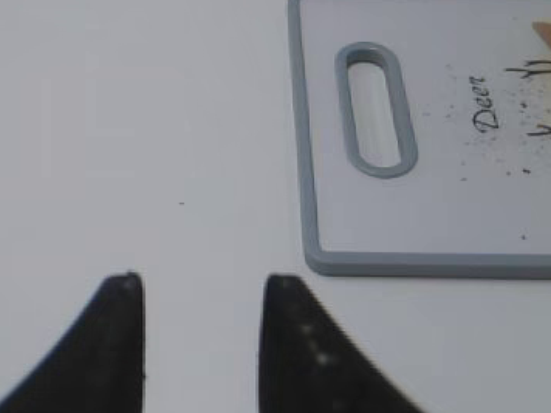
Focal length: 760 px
The board near column 432, row 254 is on the left or the right of the end effector?

right

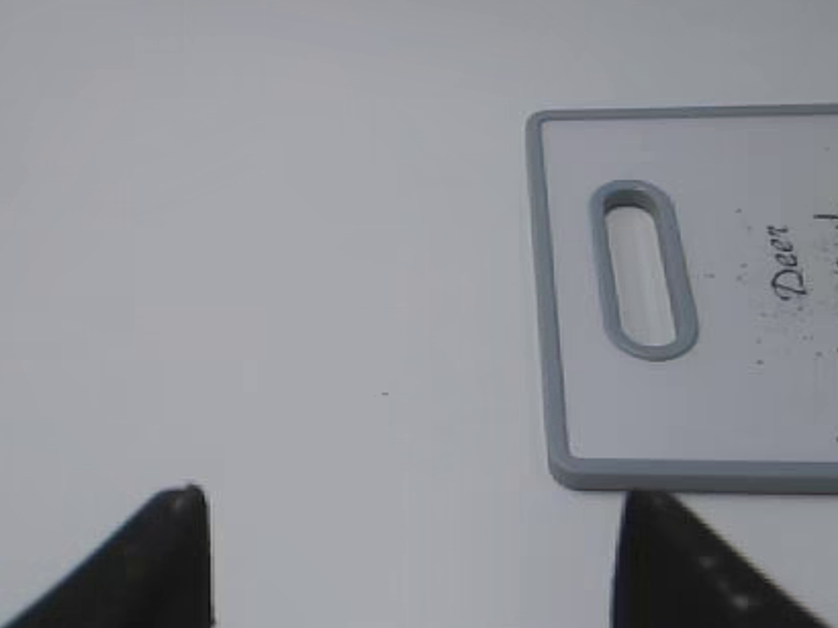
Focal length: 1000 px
The board near column 716, row 430 is on the left or the right of the end effector?

right

